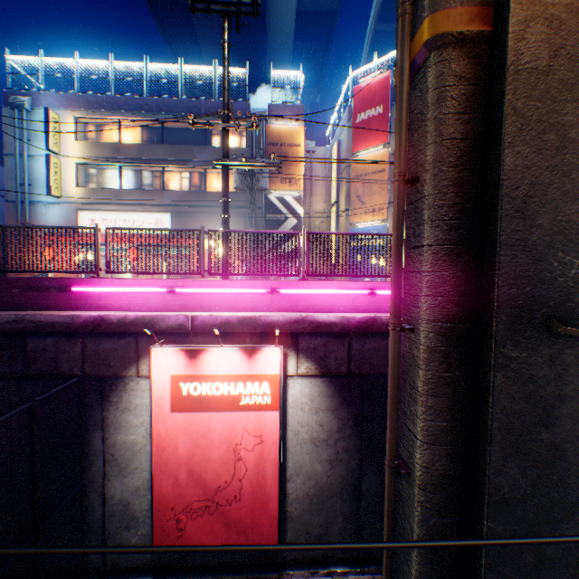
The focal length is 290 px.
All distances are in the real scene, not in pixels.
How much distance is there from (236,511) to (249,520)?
1.13 feet

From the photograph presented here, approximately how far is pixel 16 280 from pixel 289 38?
33086 millimetres

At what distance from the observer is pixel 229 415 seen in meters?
6.09

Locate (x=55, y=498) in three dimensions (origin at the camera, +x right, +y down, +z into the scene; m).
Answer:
(-4.85, 4.35, 6.01)

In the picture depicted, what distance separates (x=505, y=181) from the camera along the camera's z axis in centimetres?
409

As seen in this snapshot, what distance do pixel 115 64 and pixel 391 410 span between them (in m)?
25.6

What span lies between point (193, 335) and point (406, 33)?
22.7 feet

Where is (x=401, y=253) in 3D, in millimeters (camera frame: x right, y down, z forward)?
(1910, -611, 4949)

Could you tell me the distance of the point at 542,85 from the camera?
405cm

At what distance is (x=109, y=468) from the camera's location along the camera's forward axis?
6.68 metres

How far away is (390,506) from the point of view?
516cm

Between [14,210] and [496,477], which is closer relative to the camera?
[496,477]

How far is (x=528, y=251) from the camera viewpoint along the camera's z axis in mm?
4160

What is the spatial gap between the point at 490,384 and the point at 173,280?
21.3 feet

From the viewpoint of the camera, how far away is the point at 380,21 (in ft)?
88.2

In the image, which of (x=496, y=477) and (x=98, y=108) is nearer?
(x=496, y=477)

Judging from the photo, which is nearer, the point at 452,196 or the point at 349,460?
the point at 452,196

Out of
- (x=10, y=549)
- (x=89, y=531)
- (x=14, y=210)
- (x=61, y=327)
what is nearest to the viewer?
(x=10, y=549)

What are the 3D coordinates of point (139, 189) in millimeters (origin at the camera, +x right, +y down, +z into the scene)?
(-10117, -6755, 19562)

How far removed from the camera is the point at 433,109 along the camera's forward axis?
4.50 metres

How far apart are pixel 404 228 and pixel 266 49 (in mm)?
36744

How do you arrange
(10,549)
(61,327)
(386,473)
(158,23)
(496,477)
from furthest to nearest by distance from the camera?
(158,23) > (61,327) > (386,473) > (496,477) > (10,549)

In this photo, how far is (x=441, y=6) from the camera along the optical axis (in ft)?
14.2
